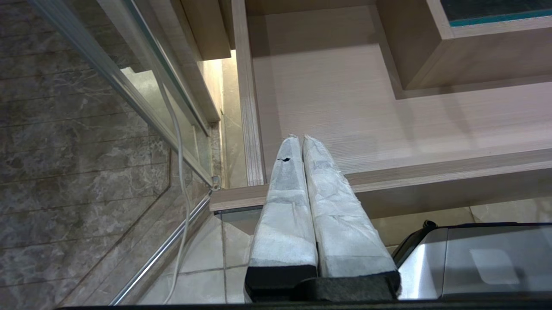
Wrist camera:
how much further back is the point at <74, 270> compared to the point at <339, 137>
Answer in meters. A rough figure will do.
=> 0.15 m
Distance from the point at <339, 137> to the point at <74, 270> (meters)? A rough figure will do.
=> 0.61 m
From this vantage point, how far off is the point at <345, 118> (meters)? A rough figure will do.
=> 0.45 m
